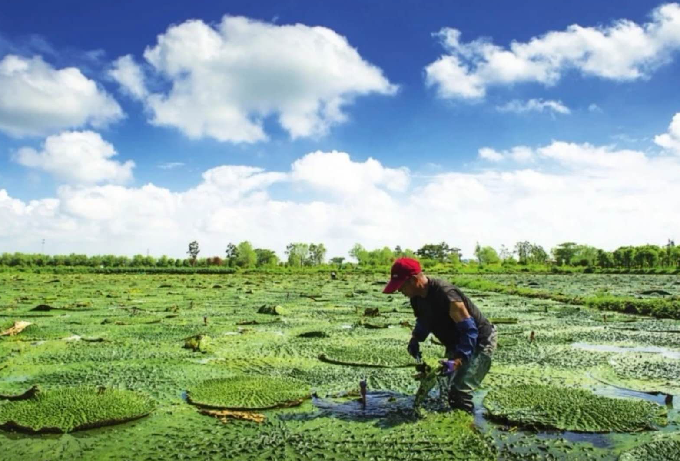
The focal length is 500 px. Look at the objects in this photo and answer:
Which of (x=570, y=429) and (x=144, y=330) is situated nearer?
(x=570, y=429)

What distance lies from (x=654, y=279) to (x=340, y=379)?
2910cm

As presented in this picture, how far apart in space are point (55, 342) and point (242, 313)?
14.1 feet

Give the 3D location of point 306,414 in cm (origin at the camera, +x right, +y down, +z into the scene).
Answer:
(-25, 139, 381)

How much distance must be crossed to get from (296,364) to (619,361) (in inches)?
144

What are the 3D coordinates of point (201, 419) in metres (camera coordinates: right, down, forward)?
(-1.02, 1.40, 3.71)

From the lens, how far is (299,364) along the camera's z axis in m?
5.62

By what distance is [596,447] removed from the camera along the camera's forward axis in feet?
10.3

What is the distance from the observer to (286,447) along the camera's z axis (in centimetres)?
316

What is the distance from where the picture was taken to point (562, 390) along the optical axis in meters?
4.29

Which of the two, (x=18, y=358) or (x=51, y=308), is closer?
(x=18, y=358)

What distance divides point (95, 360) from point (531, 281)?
23090mm

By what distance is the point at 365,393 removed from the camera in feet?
13.7

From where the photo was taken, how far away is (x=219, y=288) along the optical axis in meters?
20.0

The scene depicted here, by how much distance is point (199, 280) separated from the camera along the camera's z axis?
28.1 m

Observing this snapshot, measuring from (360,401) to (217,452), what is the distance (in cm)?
137

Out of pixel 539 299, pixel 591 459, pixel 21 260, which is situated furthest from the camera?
pixel 21 260

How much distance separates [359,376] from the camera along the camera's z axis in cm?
503

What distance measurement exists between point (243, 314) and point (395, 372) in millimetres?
6000

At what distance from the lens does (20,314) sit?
1017 centimetres

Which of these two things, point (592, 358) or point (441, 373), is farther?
point (592, 358)

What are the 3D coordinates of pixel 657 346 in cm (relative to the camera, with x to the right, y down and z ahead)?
(423, 155, 669)

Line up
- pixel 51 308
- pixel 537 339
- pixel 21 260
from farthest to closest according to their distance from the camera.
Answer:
pixel 21 260, pixel 51 308, pixel 537 339
